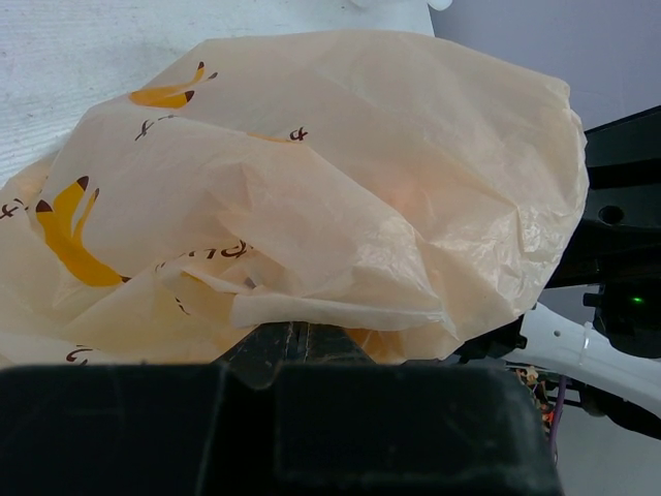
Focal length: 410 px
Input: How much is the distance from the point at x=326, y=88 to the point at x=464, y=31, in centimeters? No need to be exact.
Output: 58 centimeters
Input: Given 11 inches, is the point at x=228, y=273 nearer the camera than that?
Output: yes
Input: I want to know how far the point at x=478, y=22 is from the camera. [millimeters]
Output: 592 millimeters
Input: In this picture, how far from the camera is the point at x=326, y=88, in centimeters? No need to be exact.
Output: 15 centimeters
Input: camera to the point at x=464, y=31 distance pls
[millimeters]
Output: 610 millimeters
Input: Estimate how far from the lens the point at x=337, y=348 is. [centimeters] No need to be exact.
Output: 9 centimeters
